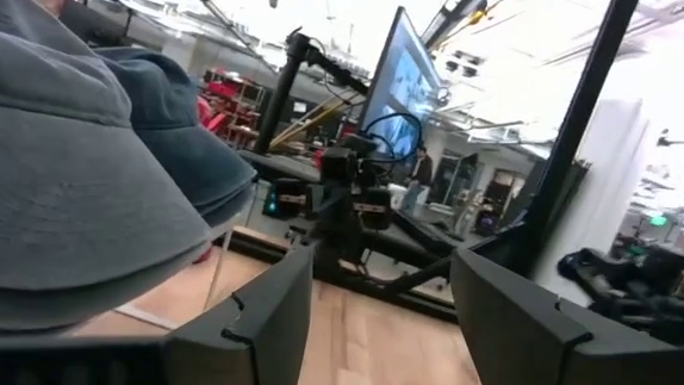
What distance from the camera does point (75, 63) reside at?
0.632 ft

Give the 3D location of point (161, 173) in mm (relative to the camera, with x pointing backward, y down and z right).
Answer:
(-217, -11, -101)

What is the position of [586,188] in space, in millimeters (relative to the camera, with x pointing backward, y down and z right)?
(-2017, -18, 1302)

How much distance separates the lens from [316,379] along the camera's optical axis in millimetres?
464

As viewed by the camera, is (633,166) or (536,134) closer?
(633,166)

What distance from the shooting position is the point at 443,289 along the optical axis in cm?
84.0

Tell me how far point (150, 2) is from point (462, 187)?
3.04 meters

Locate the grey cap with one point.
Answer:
(60, 182)

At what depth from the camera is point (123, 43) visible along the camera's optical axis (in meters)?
2.61

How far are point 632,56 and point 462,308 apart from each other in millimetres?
2809

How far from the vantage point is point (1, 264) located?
0.14m

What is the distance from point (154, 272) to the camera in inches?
7.17

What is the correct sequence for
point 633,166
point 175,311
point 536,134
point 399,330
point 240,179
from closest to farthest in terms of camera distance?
point 240,179
point 175,311
point 399,330
point 633,166
point 536,134

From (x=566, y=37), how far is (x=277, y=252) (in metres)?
2.30

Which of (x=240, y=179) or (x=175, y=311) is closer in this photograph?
(x=240, y=179)

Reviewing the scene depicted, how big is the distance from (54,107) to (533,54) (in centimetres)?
269.0

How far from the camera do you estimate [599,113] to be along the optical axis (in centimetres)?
207.5

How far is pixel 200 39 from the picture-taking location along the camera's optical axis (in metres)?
3.46
